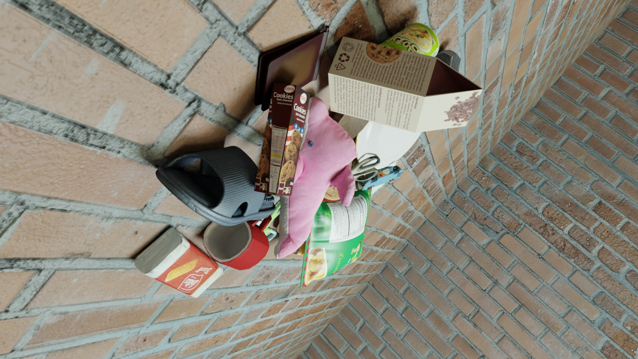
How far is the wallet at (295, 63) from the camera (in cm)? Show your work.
Edges: (327, 26), (255, 104)
True size: about 14.3 cm
Size in pixels = sqrt((327 - 255)^2 + (104 - 26)^2) = 106 px
Focal length: about 460 px
Distance = focal length * true size / size in pixels = 460 * 14.3 / 106 = 62.1 cm
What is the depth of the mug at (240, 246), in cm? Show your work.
Edges: (203, 243), (269, 243)
True size: about 11.5 cm
Size in pixels = 269 - 203 = 66 px
Distance = focal length * true size / size in pixels = 460 * 11.5 / 66 = 80.2 cm
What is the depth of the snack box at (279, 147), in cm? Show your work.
Edges: (293, 84), (273, 195)
True size: about 14.8 cm
Size in pixels = sqrt((293 - 273)^2 + (195 - 84)^2) = 113 px
Distance = focal length * true size / size in pixels = 460 * 14.8 / 113 = 60.2 cm
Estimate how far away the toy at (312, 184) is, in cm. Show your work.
Edges: (323, 102), (276, 258)
True size: about 26.2 cm
Size in pixels = sqrt((323 - 276)^2 + (258 - 102)^2) = 163 px
Distance = focal length * true size / size in pixels = 460 * 26.2 / 163 = 73.9 cm
